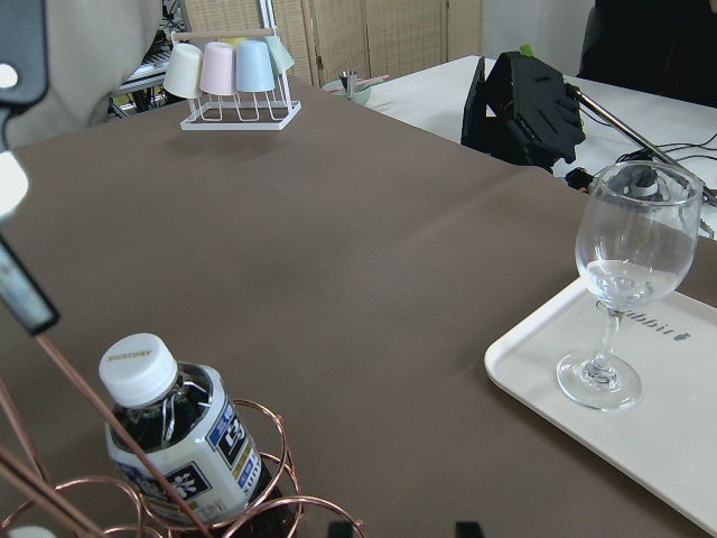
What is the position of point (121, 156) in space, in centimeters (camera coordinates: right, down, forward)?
(-46.2, -21.5, 100.4)

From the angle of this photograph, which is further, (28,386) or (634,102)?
(634,102)

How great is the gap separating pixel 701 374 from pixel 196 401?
1.420 ft

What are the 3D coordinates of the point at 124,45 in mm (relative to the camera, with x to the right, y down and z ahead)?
(-744, -703, 1638)

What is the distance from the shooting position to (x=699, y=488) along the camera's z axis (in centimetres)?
37.4

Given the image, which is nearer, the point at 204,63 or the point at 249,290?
the point at 249,290

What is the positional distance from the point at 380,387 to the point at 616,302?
21.5 cm

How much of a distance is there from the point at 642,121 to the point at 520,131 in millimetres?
489

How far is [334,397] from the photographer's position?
478 millimetres

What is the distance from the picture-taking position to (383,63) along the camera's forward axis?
223.2 centimetres

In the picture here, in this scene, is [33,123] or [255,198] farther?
[33,123]

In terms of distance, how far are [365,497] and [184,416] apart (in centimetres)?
20.0

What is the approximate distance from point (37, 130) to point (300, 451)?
1.630 meters

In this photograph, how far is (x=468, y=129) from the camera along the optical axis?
92.5 cm

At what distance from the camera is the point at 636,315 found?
1.716 ft

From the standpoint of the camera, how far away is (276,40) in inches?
40.12

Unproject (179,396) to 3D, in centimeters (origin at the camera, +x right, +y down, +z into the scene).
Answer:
(-8.8, 6.3, 25.3)

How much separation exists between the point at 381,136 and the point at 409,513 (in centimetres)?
71.7

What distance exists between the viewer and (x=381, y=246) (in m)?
0.669

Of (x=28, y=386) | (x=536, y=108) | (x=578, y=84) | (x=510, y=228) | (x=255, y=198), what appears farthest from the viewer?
(x=578, y=84)

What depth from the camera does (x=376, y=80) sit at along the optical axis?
1.410 metres

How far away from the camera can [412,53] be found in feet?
7.520

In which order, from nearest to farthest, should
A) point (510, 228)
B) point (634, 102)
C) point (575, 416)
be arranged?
point (575, 416)
point (510, 228)
point (634, 102)
